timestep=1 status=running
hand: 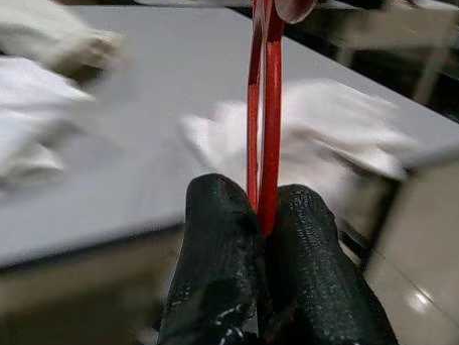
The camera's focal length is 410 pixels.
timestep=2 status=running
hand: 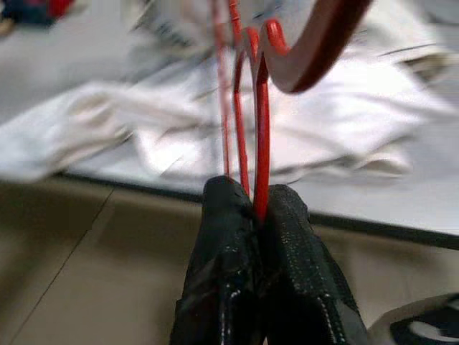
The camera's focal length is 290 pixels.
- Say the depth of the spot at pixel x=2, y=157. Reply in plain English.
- Somewhere near 224 mm.
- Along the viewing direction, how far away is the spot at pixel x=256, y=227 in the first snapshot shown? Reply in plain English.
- 75 mm.
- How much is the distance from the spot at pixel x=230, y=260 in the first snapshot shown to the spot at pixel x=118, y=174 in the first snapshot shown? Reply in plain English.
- 277 mm
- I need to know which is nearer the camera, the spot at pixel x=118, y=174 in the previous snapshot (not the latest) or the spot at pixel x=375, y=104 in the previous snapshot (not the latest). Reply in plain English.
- The spot at pixel x=118, y=174 in the previous snapshot (not the latest).
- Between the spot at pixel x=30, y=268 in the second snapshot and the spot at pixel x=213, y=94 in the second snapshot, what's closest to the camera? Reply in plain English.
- the spot at pixel x=213, y=94 in the second snapshot
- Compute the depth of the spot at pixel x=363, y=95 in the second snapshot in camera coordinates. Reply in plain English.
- Depth: 253 mm.
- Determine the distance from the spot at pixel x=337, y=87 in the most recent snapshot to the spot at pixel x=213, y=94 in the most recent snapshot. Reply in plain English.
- ~113 mm
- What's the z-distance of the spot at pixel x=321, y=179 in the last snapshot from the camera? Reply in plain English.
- 234 mm, roughly.
